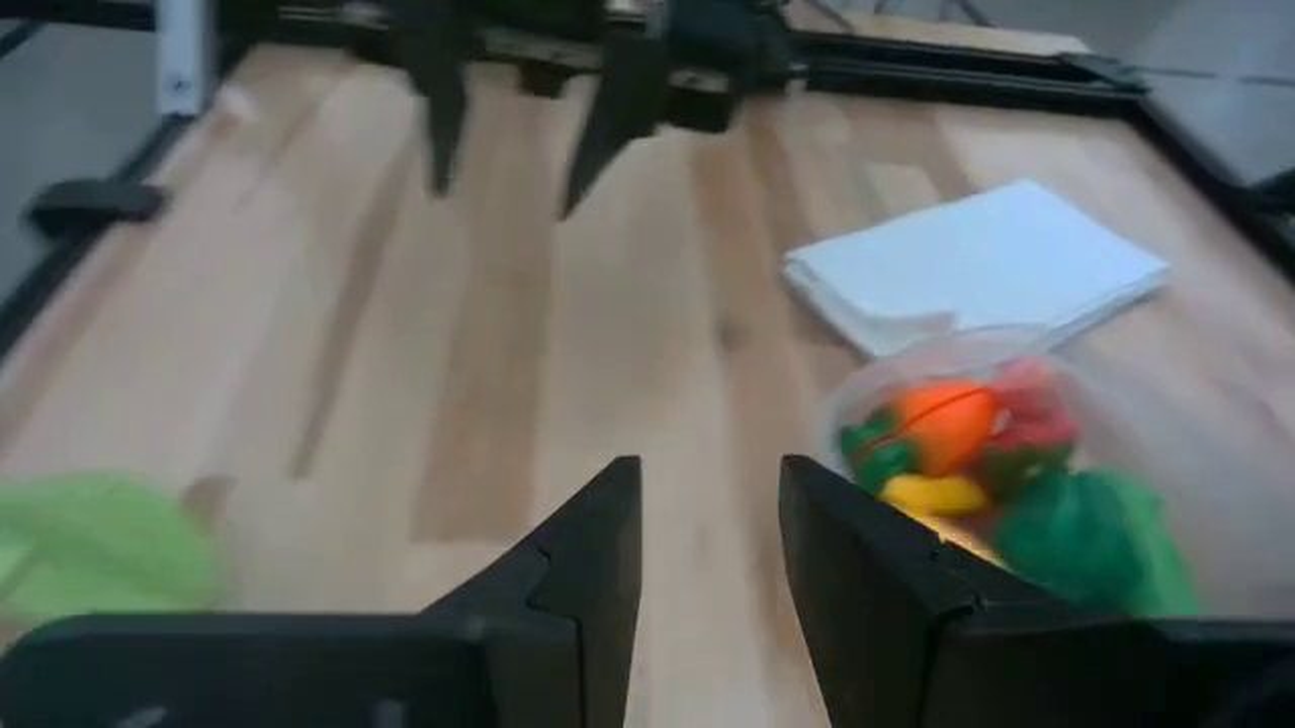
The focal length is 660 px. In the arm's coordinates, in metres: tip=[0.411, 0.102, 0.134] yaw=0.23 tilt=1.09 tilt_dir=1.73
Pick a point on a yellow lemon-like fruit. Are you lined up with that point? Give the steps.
Yellow lemon-like fruit: pixel (941, 496)
Where the gripper would land if it went straight down: (622, 717)
Error right in the image ≈ 0.119 m
Error up in the image ≈ 0.074 m
Image right, in the arm's axes = (cos(yaw), sin(yaw)) = (cos(0.23), sin(0.23)) = (0.974, 0.228)
Image up, in the arm's axes = (-sin(yaw), cos(yaw)) = (-0.228, 0.974)
Move = error right × image right + error up × image up = 0.119 × (0.974, 0.228) + 0.074 × (-0.228, 0.974) = (0.099, 0.099) m
Target = tip + move = (0.411, 0.102) + (0.099, 0.099) = (0.510, 0.201) m
Distance to move = √(0.099² + 0.099²) = 0.140 m
Lined up (within 0.02 m)? 0.140 ≥ 0.02, so no
